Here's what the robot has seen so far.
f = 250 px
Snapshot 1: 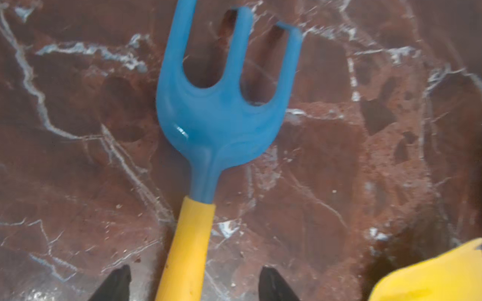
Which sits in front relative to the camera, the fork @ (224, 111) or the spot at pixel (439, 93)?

fork @ (224, 111)

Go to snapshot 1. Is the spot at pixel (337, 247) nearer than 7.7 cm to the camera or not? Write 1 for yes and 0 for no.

0

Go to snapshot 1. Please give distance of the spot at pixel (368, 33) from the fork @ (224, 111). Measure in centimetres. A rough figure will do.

13

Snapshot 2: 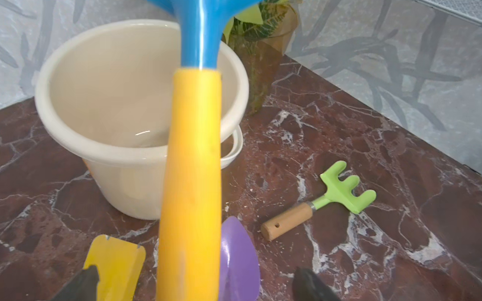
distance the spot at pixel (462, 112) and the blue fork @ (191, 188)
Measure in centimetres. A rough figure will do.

67

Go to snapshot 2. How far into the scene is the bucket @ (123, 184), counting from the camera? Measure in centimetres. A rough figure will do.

24

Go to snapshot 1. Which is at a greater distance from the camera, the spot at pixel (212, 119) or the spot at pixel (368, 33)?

spot at pixel (368, 33)

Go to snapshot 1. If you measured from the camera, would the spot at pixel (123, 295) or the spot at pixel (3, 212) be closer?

spot at pixel (123, 295)

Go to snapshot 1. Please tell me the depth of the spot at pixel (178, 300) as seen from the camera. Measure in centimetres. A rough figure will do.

12

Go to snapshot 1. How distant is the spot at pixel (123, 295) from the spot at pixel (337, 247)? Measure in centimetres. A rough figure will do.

15

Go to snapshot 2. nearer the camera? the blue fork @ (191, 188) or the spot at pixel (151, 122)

blue fork @ (191, 188)

